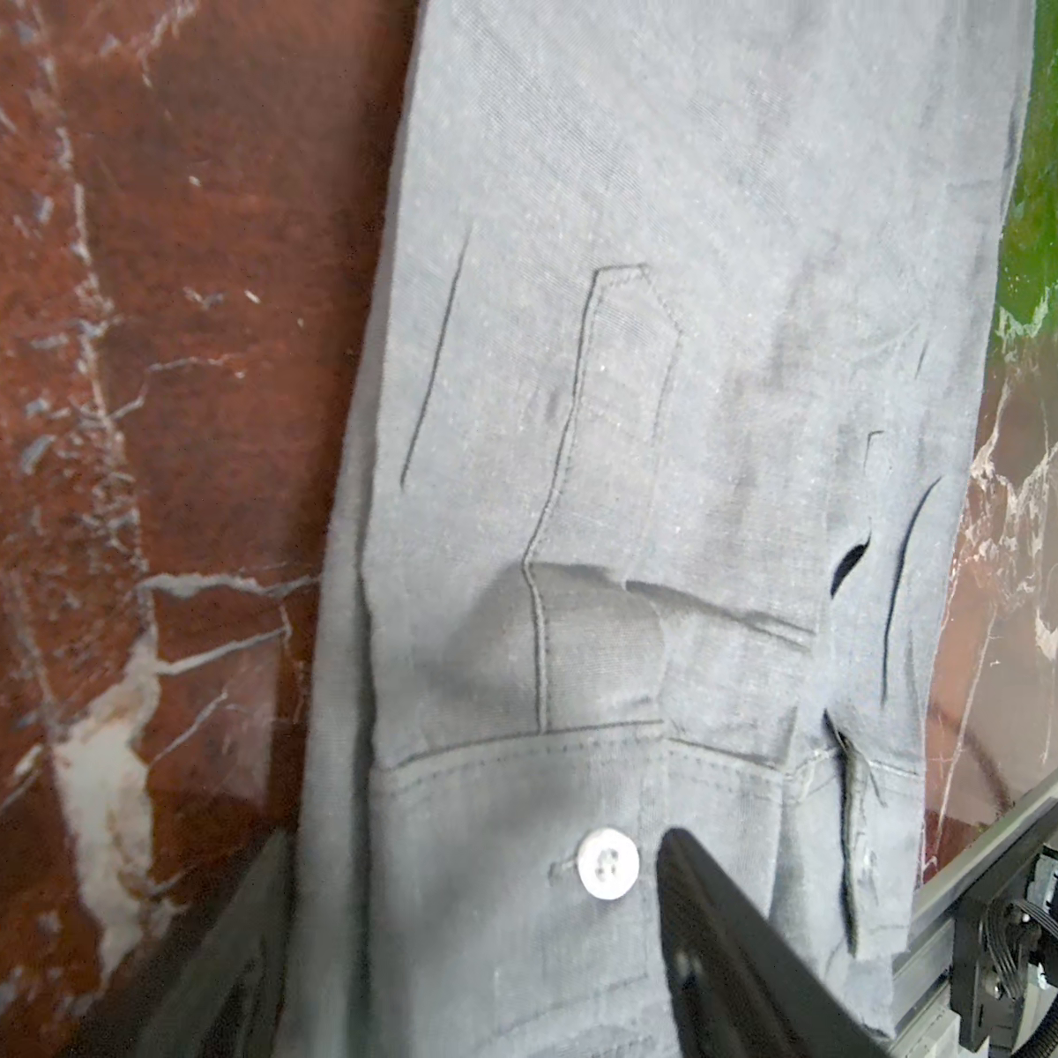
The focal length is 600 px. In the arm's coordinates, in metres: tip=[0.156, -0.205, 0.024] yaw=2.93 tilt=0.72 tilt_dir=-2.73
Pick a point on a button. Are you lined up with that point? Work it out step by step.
Button: pixel (606, 850)
Going straight down, the gripper lands at: (457, 863)
Gap right in the image ≈ 0.031 m
Gap up in the image ≈ -0.007 m, ignoring height (the point only appears above the landing spot because of the viewpoint)
Image right, in the arm's axes = (cos(yaw), sin(yaw)) = (cos(2.93), sin(2.93)) = (-0.978, 0.210)
Image up, in the arm's axes = (-sin(yaw), cos(yaw)) = (-0.210, -0.978)
Move = gap right × image right + gap up × image up = 0.031 × (-0.978, 0.210) + (-0.007) × (-0.210, -0.978) = (-0.029, 0.013) m
Goal = tip + move = (0.156, -0.205) + (-0.029, 0.013) = (0.127, -0.192) m
Distance to move = √((-0.029)² + 0.013²) = 0.032 m
Lined up (within 0.02 m)? 0.032 ≥ 0.02, so no
